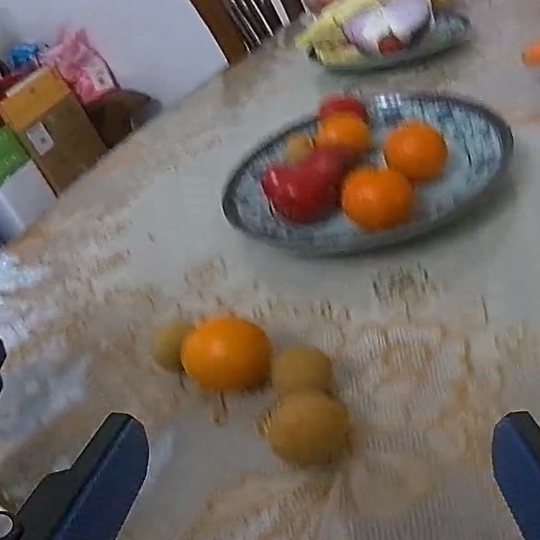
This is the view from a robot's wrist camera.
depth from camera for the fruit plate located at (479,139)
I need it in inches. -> 11.7 in.
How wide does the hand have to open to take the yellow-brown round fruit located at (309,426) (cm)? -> 2.7 cm.
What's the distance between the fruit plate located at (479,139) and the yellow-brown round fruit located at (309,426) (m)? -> 0.212 m.
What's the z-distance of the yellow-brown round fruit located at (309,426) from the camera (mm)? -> 166 mm.
